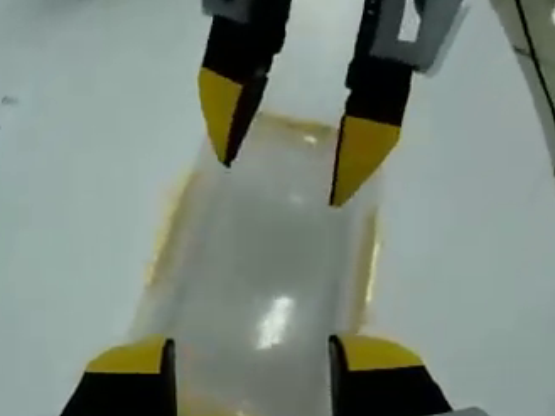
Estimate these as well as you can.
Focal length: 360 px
Operator: How far does the camera sit from the point at (73, 339)?
Robot: 21 centimetres
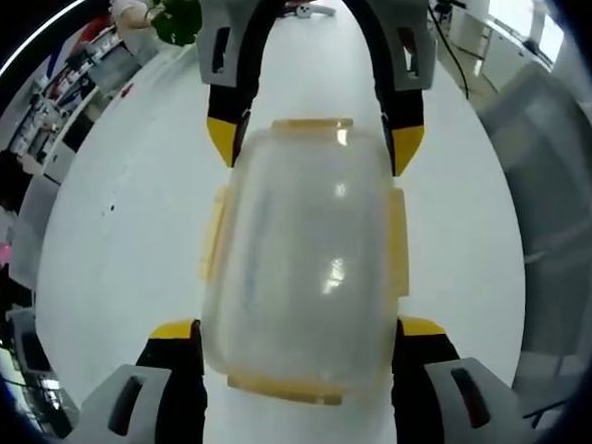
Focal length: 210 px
Operator: How far does the camera sit from the white desk near (120, 241)?
Robot: 23 centimetres
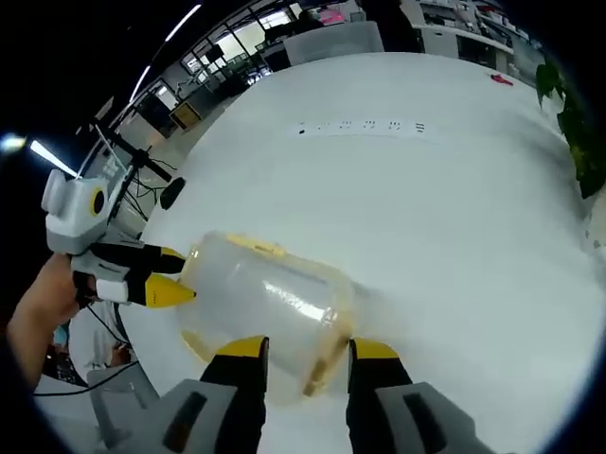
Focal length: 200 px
Operator: How far does the camera sit from the tripod stand near (141, 158)?
Robot: 56 centimetres
